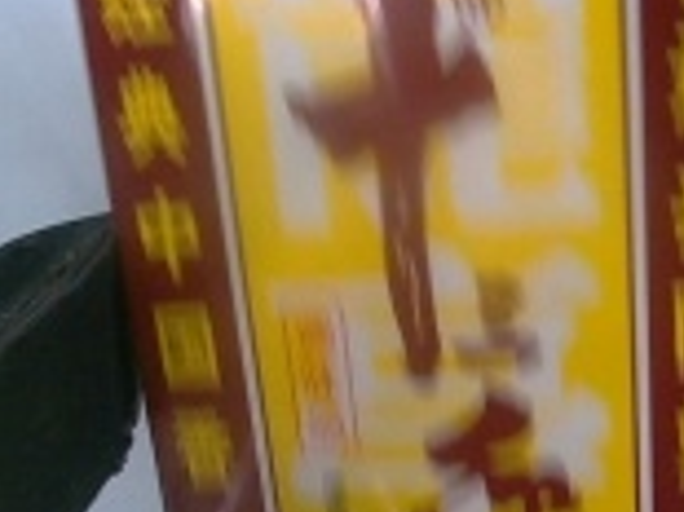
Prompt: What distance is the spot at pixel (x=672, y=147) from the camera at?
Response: 8.7 centimeters

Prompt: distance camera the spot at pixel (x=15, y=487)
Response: 7.4 centimeters

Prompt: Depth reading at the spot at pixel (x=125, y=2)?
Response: 9.2 centimeters

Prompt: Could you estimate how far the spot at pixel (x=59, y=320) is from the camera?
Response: 7.9 centimeters

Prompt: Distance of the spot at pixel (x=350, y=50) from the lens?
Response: 9.0 centimeters

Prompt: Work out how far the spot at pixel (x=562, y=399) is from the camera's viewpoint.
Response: 9.6 centimeters

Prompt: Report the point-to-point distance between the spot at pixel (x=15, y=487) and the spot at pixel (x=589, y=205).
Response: 5.5 centimeters

